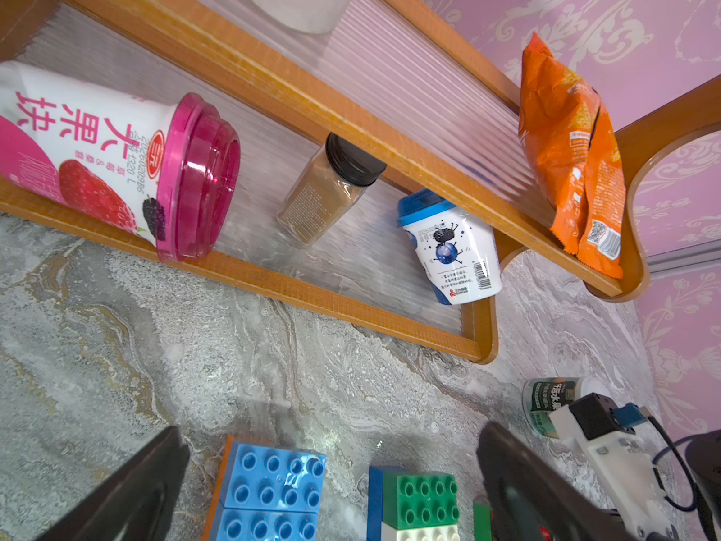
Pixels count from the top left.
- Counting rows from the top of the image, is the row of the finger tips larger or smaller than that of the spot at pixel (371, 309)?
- Larger.
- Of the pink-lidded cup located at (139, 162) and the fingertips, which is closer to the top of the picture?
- The pink-lidded cup located at (139, 162).
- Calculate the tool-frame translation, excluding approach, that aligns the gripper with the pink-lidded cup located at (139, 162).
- Left 10.2 cm, up 6.1 cm.
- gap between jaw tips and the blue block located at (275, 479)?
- Approximately 13.1 cm.
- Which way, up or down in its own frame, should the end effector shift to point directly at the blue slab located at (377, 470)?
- Down.
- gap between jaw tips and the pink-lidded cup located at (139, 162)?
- Approximately 15.8 cm.
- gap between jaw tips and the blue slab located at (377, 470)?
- Approximately 20.3 cm.
